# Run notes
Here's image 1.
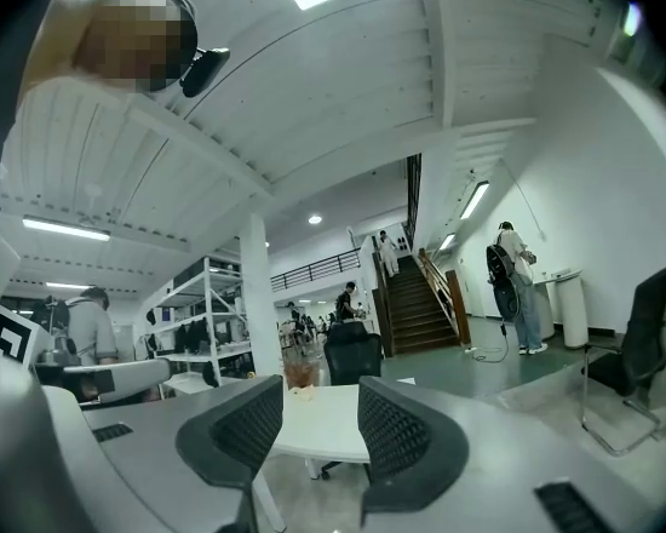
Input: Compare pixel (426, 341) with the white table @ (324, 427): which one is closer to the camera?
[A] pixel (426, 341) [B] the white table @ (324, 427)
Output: [B]
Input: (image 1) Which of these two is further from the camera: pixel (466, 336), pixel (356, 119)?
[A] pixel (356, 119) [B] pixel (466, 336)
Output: [B]
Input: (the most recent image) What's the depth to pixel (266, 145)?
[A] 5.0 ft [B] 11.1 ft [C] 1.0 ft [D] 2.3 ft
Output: [A]
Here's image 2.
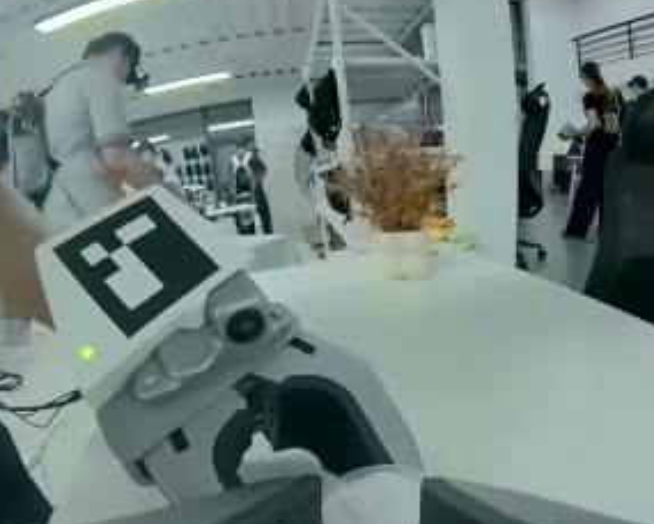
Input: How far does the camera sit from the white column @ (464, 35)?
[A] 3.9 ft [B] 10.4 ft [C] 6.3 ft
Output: [A]
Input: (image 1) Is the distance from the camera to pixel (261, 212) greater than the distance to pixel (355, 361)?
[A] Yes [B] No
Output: [A]
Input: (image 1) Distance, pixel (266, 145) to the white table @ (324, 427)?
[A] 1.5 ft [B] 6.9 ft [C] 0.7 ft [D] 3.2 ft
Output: [B]
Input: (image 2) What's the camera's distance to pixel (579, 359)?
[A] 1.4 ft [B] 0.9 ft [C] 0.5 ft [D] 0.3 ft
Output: [B]
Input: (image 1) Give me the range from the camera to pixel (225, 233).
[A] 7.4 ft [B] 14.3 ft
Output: [A]
